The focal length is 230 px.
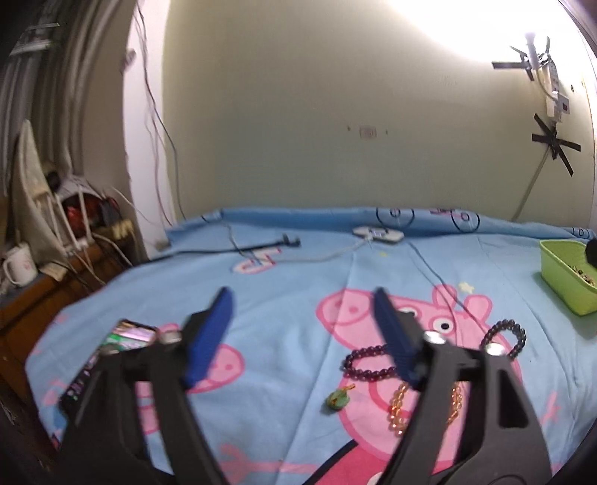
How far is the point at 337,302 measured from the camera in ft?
0.86

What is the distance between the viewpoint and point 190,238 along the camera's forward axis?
0.51m

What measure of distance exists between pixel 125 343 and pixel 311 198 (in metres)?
0.45

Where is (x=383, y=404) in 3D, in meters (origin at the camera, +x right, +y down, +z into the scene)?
(0.062, 0.128, 0.133)

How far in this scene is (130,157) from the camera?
18.31 inches

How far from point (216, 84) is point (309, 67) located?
0.811 feet

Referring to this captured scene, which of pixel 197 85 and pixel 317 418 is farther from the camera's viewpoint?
pixel 197 85

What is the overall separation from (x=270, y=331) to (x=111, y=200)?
59.9 centimetres

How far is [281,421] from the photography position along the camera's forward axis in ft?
0.42

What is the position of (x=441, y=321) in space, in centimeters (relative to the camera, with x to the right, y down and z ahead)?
(15.3, 9.3, 20.4)

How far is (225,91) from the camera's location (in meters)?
0.47

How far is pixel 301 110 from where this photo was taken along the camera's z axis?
0.44 meters

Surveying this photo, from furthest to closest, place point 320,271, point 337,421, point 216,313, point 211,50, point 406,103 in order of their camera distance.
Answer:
1. point 211,50
2. point 406,103
3. point 320,271
4. point 337,421
5. point 216,313

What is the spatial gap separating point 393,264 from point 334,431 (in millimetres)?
264

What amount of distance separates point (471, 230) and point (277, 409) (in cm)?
46.0

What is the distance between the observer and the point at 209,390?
152 mm

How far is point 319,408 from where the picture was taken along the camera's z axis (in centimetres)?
13.8

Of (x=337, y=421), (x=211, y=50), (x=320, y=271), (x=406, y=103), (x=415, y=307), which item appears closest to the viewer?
(x=337, y=421)

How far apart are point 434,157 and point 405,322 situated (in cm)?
43.6

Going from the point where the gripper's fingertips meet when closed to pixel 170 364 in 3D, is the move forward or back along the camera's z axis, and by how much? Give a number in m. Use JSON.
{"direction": "back", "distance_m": 0.075}

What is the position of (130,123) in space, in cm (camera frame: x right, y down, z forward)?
(-46.5, -30.6, 44.0)

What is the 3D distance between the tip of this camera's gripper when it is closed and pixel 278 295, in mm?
165

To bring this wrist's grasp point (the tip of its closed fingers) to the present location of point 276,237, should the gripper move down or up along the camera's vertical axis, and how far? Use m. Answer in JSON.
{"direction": "up", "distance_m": 0.033}

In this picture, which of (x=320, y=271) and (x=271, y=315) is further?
(x=320, y=271)

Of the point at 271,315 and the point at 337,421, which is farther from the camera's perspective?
the point at 271,315

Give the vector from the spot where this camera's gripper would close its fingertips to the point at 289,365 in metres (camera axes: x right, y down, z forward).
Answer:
(-0.011, 0.080, 0.050)

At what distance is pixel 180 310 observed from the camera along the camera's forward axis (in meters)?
0.26
